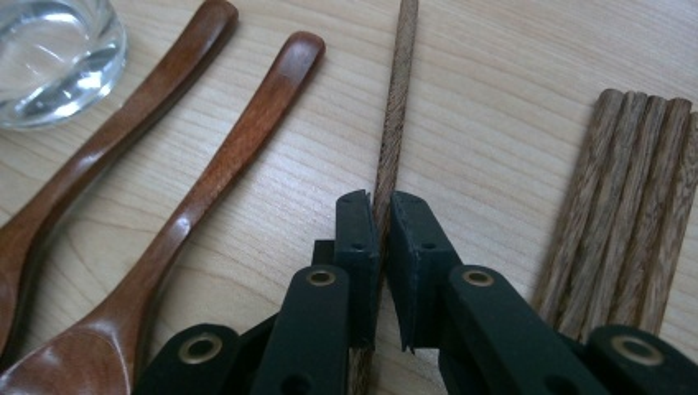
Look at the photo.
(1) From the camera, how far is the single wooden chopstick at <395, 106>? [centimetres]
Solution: approx. 12.9cm
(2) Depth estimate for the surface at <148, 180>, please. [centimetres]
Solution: approx. 12.3cm
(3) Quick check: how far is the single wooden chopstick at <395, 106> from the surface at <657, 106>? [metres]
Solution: approx. 0.091m
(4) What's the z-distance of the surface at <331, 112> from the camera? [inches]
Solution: approx. 5.2in
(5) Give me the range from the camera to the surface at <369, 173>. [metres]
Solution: approx. 0.122m
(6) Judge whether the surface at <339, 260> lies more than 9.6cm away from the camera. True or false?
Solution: false
